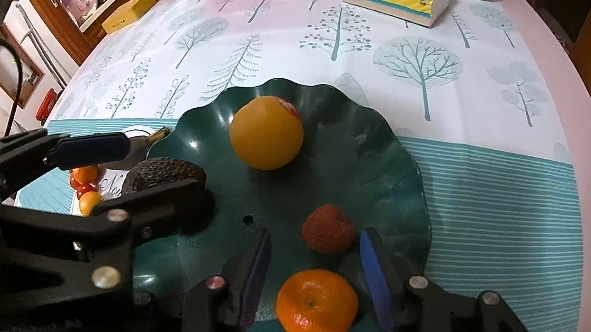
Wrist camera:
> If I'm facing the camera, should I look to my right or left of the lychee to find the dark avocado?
Right
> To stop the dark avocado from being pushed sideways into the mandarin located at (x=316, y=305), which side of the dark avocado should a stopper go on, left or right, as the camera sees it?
Right
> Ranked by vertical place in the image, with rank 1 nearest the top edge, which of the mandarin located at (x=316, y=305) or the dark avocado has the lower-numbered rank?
The dark avocado
